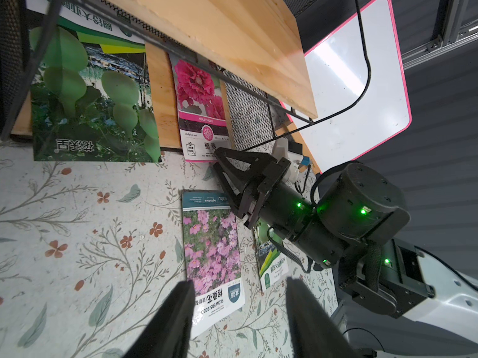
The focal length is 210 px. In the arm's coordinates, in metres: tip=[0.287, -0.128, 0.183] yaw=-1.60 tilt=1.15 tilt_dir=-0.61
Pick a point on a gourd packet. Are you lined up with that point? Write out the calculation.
Gourd packet: pixel (88, 92)
Going straight down, the gripper lands at: (96, 278)
Gap right in the picture ≈ -0.052 m
Gap up in the picture ≈ 0.157 m
Picture right, in the arm's axes = (cos(yaw), sin(yaw)) = (cos(-1.60), sin(-1.60)) = (-0.029, -1.000)
Picture up, in the arm's axes = (-sin(yaw), cos(yaw)) = (1.000, -0.029)
Move = gap right × picture right + gap up × picture up = -0.052 × (-0.029, -1.000) + 0.157 × (1.000, -0.029) = (0.159, 0.047) m
Target = tip + move = (0.287, -0.128) + (0.159, 0.047) = (0.446, -0.081) m
Length of the move = √(0.159² + 0.047²) = 0.166 m
Lined up (within 0.02 m)? 0.166 ≥ 0.02, so no
